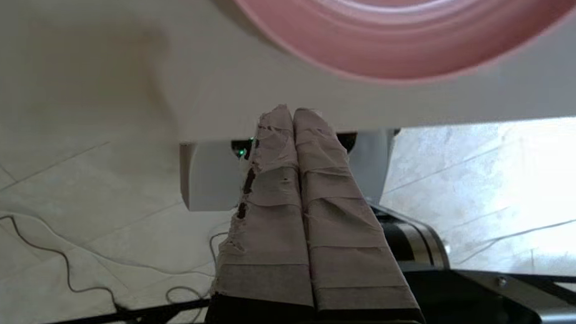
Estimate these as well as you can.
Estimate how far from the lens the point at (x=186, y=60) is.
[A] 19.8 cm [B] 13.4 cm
A
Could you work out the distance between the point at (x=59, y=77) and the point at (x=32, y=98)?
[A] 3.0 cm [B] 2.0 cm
B
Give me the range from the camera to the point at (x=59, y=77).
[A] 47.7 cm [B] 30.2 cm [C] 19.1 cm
C
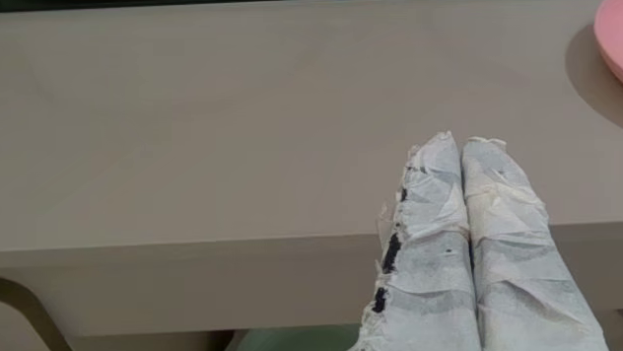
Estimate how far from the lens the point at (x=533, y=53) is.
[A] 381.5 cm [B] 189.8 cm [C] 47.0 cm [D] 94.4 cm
C
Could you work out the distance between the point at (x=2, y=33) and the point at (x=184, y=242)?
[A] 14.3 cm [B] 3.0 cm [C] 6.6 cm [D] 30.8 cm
D
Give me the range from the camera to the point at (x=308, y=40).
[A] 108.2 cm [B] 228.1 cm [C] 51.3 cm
C
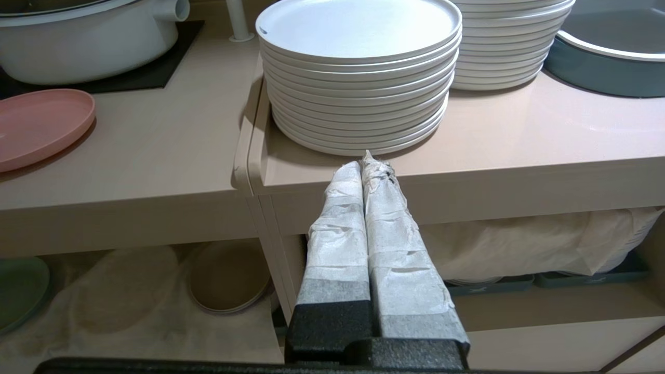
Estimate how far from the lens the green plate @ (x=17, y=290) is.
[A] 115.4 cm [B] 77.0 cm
B
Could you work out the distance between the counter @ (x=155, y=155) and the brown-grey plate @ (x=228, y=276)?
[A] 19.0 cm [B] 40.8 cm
B
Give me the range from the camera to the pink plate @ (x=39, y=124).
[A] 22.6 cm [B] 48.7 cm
B
